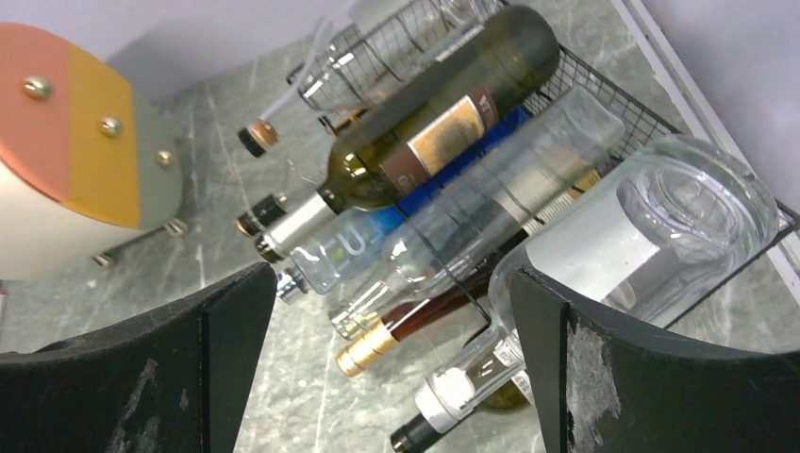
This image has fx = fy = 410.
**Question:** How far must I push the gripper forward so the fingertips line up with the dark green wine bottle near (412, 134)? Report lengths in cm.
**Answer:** 17.2 cm along the approach axis.

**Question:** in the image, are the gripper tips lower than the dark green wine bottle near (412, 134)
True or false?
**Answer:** True.

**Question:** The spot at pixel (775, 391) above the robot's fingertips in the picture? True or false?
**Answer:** False.

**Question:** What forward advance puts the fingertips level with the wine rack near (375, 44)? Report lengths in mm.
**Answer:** 283 mm or so.

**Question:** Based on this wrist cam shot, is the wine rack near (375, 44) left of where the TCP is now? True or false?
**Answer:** True

